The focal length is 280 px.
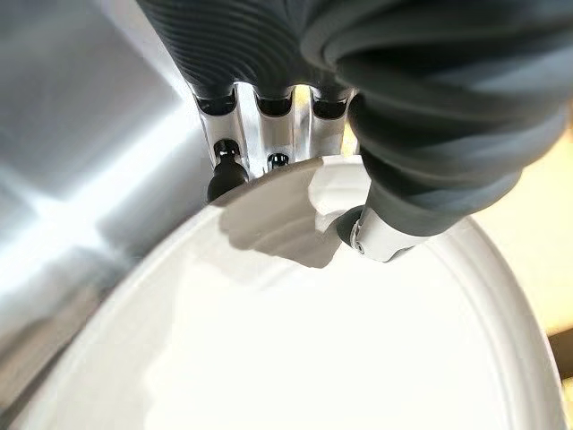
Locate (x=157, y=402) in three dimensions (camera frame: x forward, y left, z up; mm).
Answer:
(91, 44, -56)

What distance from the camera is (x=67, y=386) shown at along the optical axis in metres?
0.074

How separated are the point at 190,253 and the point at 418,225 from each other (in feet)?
0.239

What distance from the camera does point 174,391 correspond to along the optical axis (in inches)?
3.75

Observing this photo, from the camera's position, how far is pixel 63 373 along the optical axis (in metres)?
0.073

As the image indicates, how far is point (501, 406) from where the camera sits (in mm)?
147

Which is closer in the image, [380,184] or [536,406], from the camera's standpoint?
[380,184]

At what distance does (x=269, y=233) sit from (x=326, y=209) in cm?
2.7

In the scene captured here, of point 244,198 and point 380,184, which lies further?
point 244,198

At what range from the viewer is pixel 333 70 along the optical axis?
62mm

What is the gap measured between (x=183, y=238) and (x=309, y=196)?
0.053m

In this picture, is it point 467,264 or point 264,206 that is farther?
point 467,264

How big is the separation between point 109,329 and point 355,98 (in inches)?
3.58

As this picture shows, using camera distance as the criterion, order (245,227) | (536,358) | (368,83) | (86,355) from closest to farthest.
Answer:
(368,83) → (86,355) → (245,227) → (536,358)

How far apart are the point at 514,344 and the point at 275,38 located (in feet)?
0.609

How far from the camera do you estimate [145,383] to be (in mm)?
90

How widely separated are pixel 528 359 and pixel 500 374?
1.7cm

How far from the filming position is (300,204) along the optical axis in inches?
4.61

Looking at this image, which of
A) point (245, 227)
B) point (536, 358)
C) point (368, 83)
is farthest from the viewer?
point (536, 358)

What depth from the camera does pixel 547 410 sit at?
146 mm

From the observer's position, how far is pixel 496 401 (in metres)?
0.148

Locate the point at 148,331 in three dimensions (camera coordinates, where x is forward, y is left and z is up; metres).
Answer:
(0.090, 0.046, -0.032)

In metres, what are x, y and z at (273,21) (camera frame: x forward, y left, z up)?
(0.066, 0.005, 0.049)
